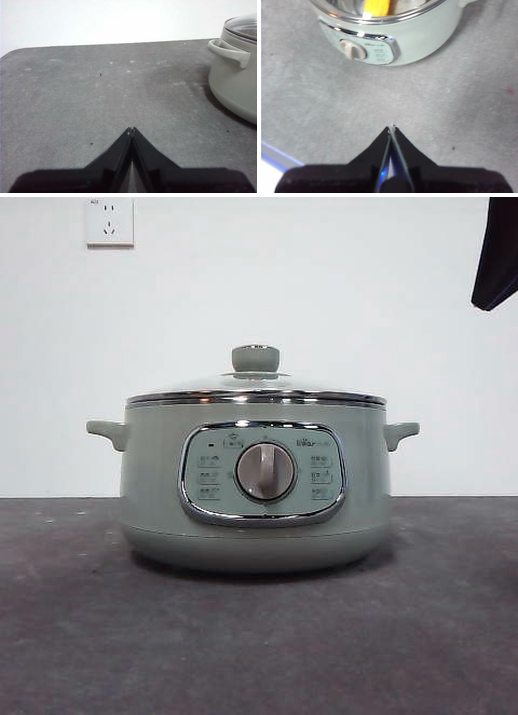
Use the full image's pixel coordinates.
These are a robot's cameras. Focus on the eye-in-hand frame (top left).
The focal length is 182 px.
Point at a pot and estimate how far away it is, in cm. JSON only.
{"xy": [233, 85], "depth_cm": 29.5}
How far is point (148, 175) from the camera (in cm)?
7.1
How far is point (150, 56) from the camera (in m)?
0.599
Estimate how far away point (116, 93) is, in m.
0.403
